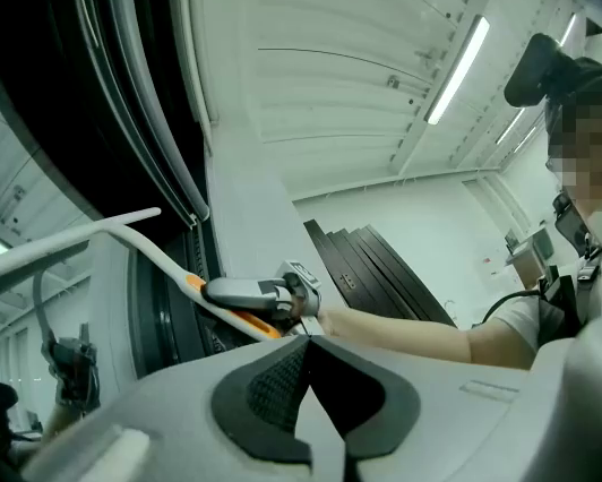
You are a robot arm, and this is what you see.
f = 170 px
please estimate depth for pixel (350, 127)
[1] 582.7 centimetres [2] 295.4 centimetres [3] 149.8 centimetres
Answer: [3]
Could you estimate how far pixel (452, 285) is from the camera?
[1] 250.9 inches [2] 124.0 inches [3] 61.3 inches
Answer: [3]
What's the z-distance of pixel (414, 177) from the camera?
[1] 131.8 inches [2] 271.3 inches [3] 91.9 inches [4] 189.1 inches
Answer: [3]
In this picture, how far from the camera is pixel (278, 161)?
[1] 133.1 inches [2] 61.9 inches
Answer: [2]
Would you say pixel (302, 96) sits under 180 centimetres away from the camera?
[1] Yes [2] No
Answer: [1]
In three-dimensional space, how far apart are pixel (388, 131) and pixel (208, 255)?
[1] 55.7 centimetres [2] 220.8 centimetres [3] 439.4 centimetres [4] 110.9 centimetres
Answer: [2]
